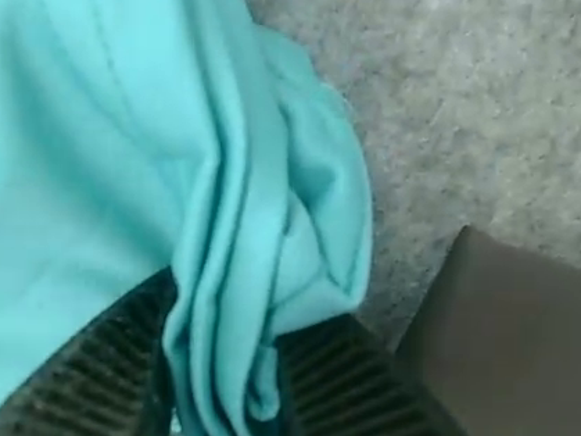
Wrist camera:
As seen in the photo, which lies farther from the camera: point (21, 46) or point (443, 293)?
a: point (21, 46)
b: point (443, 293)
b
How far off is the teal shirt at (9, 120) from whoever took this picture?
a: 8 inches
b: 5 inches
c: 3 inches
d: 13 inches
b
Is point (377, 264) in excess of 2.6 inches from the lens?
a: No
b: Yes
b
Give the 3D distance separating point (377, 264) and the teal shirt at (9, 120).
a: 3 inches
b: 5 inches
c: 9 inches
a
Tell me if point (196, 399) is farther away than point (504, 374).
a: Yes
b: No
b
